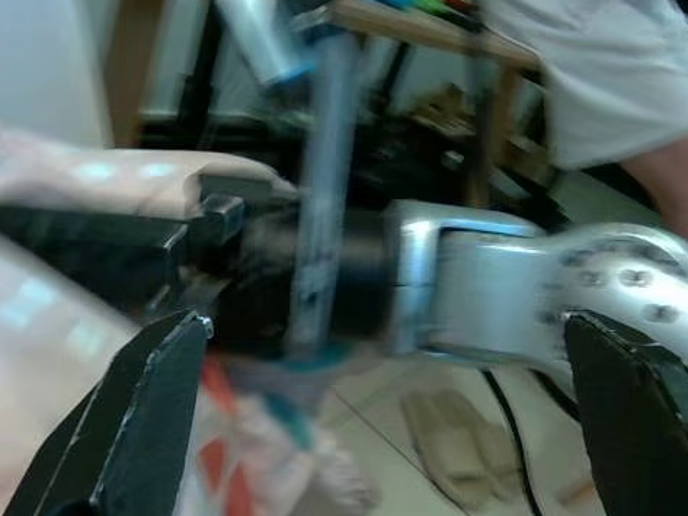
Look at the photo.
1. the depth at the spot at (297,289)? [inches] No need to be exact.
8
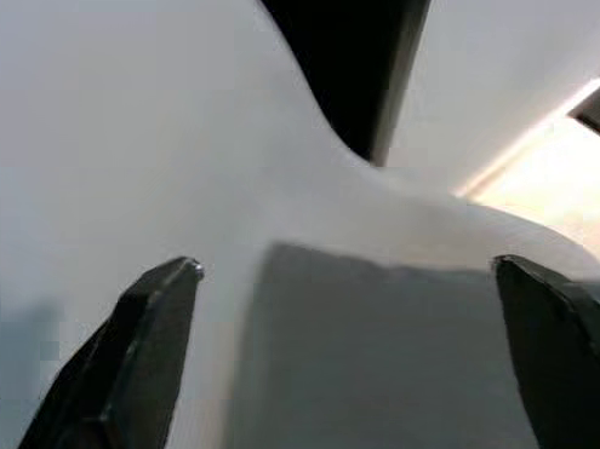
2. the depth at the spot at (546,322)? [inches] No need to be exact.
4
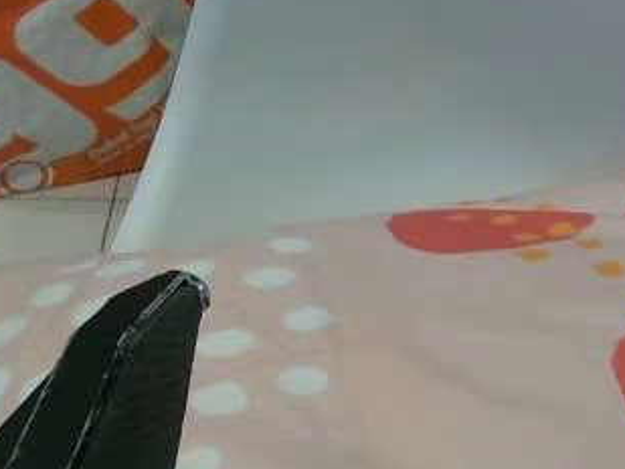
3. the depth at the spot at (87,126)? [inches] No need to be exact.
41
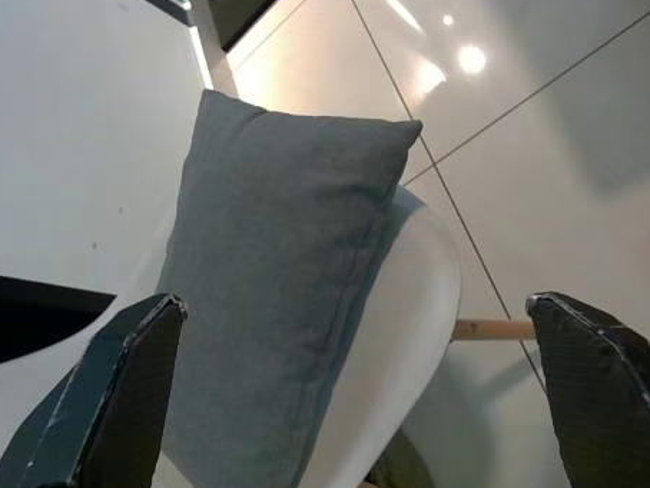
4. the depth at the spot at (307,269)? [inches] No need to be exact.
20
